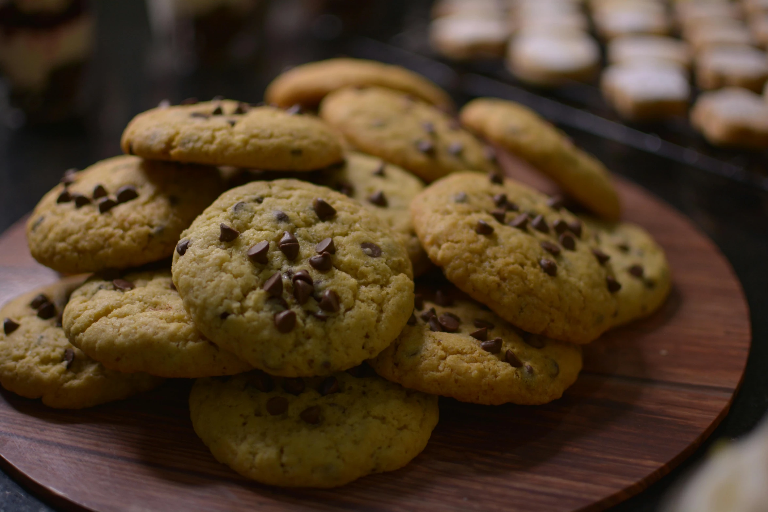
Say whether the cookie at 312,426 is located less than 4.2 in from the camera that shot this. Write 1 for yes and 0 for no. 0
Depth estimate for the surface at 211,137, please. 11.5 in
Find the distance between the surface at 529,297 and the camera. 11.5 in
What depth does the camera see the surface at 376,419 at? 10.7 in
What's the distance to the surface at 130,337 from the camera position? 10.6 in
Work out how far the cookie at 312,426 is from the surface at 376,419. 0.7 in
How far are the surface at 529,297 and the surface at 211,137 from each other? 4.3 in
